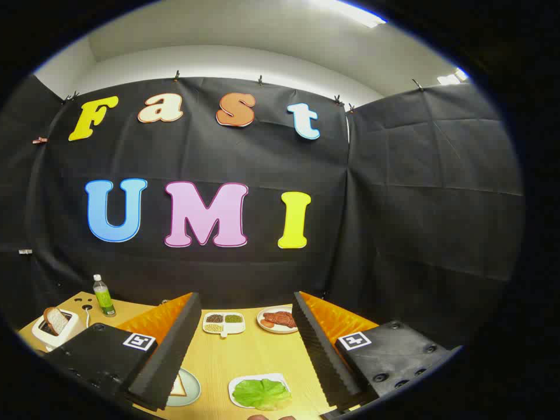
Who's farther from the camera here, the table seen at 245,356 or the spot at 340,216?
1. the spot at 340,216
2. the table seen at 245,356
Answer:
1
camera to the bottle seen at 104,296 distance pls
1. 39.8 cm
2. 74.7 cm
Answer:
1
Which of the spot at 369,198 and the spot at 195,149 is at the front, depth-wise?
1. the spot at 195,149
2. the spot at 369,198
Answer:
1
